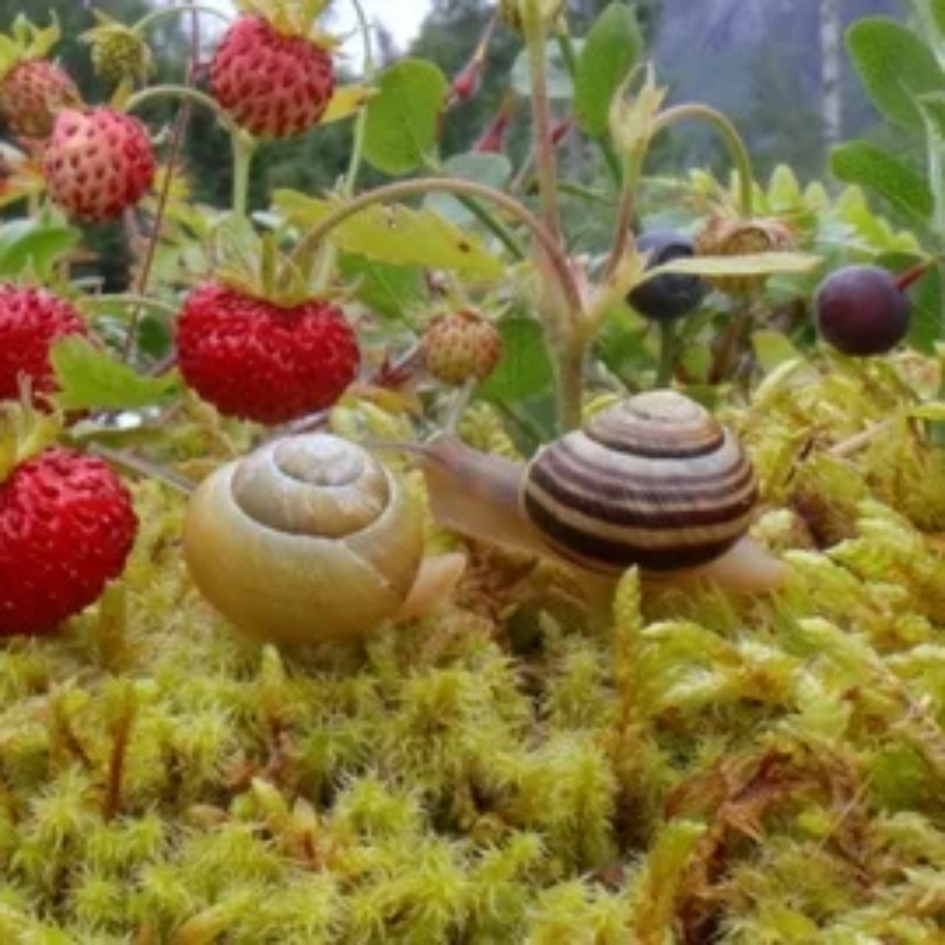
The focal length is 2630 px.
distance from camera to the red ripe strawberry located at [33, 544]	0.214 m
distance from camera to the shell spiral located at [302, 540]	0.210 m
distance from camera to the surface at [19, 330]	0.249 m
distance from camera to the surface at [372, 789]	0.204 m
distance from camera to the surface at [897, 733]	0.192 m
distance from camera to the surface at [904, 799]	0.195 m
